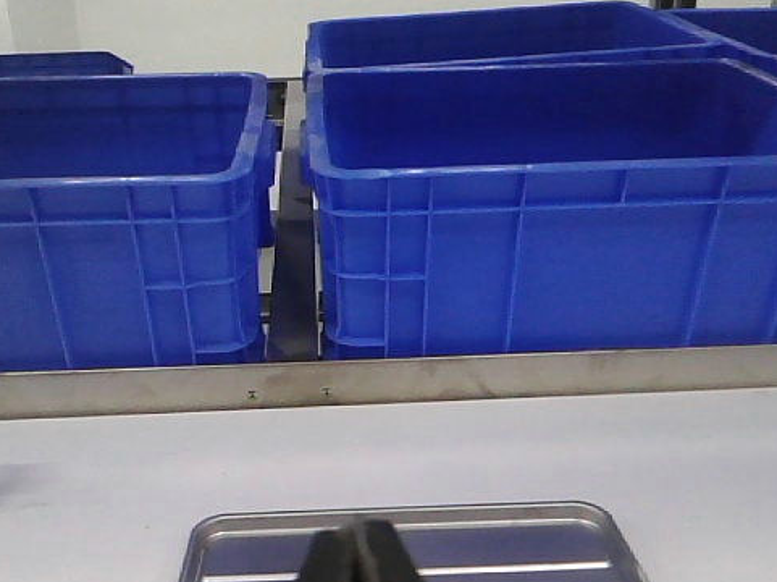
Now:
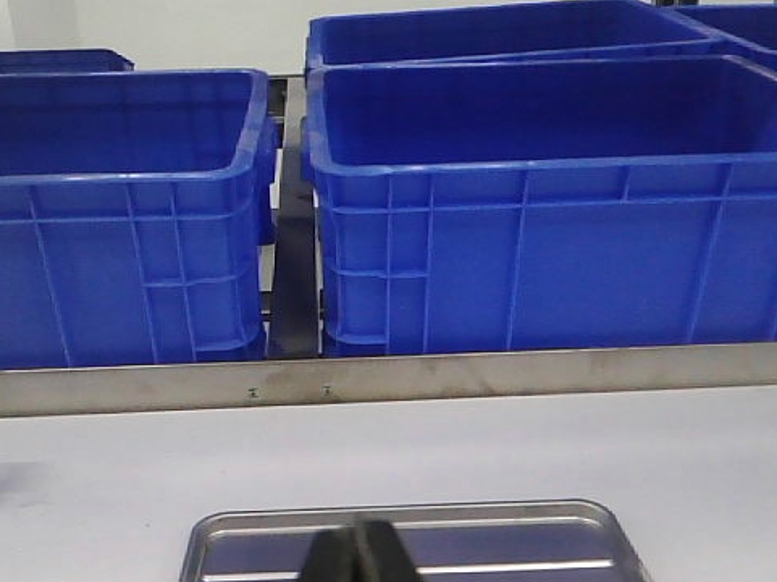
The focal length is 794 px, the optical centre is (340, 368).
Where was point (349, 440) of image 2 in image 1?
[348, 442]
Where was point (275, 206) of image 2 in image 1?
[274, 208]
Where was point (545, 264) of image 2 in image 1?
[543, 266]
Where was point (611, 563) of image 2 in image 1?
[608, 564]
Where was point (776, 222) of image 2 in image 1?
[773, 225]
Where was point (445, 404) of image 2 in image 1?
[443, 407]
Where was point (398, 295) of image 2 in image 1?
[397, 297]
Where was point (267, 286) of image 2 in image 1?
[266, 288]
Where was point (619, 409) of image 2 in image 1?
[617, 411]
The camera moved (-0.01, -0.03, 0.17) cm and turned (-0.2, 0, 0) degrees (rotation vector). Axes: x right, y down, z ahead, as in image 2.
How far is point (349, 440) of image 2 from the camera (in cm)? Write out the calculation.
Match in image 1: (348, 442)
Lens distortion: small
Without the rotation = (348, 442) rotated by (0.2, 0, 0) degrees = (348, 439)
Shift in x = 348 - 349 = -1 px, too small to triangulate
Depth ≈ 55.5 cm
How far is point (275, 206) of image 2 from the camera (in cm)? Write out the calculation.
Match in image 1: (274, 208)
Lens distortion: small
Without the rotation = (274, 208) rotated by (0.2, 0, 0) degrees = (274, 205)
Shift in x = 274 - 275 = -1 px, too small to triangulate
Depth ≈ 89.6 cm
